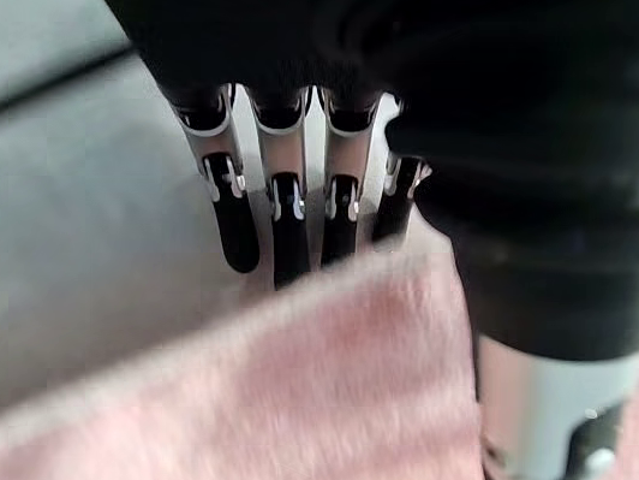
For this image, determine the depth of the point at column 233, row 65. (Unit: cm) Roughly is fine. Looks like 8 cm.
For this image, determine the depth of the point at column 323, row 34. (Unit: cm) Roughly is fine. Looks like 7 cm.
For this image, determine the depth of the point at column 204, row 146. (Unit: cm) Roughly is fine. Looks like 13 cm.
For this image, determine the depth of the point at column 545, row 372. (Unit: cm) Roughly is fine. Looks like 6 cm.
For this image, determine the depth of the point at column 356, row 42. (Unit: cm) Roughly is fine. Looks like 7 cm.
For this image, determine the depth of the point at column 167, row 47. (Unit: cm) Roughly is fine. Looks like 8 cm.
